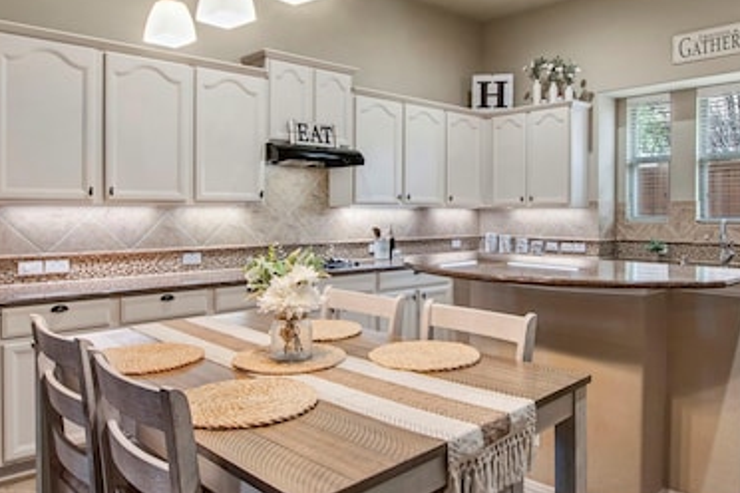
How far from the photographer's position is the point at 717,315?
2.32m

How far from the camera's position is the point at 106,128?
11.5ft

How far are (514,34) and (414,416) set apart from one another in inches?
205

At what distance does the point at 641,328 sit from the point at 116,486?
190 cm

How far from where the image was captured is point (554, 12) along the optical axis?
5330 millimetres

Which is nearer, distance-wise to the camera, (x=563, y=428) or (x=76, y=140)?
(x=563, y=428)

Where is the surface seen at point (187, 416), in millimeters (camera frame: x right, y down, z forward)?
(-339, 318, 1180)

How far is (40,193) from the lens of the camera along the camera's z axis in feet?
10.9

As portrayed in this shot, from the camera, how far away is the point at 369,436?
132cm

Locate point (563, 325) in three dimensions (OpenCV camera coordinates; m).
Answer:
(0.86, 0.34, 2.54)

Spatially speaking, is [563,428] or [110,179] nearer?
[563,428]

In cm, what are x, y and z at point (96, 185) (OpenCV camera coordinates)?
(-154, -36, 350)

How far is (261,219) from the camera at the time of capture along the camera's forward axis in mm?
4543

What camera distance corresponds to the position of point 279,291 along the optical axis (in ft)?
5.91

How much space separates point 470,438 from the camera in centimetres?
131

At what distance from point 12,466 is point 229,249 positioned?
178 centimetres

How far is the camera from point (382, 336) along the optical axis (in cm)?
232

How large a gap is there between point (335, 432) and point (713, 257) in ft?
14.2

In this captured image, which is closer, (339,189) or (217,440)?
(217,440)

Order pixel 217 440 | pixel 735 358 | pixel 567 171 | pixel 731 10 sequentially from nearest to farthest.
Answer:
pixel 217 440, pixel 735 358, pixel 731 10, pixel 567 171

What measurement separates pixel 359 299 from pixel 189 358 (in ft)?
2.55

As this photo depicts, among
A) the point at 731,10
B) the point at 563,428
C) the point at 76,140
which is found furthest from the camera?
the point at 731,10

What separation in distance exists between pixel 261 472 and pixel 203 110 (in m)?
3.12
